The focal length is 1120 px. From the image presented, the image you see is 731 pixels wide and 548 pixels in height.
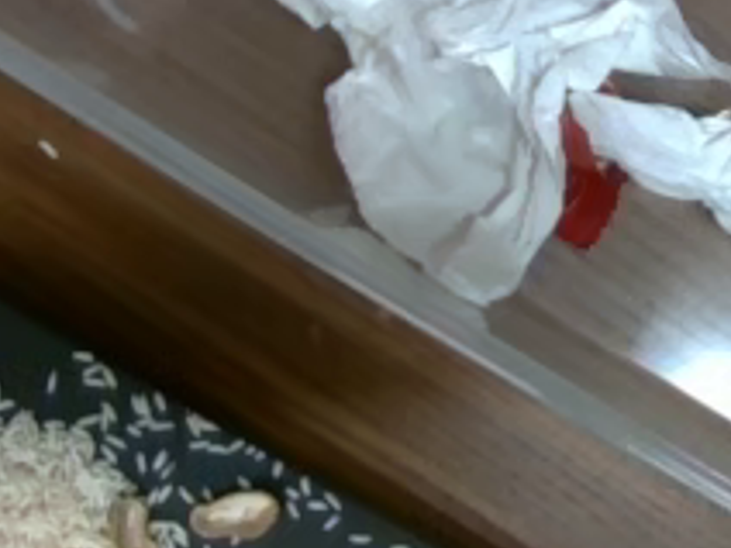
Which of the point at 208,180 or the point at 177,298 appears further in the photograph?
the point at 177,298

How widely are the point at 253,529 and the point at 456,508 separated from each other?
0.203ft

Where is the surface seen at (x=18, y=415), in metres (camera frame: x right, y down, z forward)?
(-0.100, 0.043, 0.366)

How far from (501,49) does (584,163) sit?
0.127ft

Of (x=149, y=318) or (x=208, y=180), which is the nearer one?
(x=208, y=180)

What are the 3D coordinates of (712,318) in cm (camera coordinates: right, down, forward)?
(11.0, 1.4, 34.4)

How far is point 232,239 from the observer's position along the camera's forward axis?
14.20 inches

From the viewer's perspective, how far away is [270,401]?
362mm

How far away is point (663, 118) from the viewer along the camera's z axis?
300 millimetres

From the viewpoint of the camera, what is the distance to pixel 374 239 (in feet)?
1.130

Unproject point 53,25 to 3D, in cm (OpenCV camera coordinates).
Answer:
(-8.9, -7.3, 36.6)

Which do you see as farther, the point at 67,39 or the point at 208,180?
the point at 67,39

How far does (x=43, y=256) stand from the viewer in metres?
0.369

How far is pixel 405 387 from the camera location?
0.357 meters

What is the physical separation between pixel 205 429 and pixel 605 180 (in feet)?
0.469

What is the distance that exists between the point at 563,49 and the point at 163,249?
0.138 meters

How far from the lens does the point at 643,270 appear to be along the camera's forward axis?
1.136ft

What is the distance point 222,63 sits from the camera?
362 millimetres

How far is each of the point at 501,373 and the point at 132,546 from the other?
0.124 meters

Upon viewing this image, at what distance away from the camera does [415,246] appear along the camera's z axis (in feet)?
1.042

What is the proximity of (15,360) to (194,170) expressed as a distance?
96mm
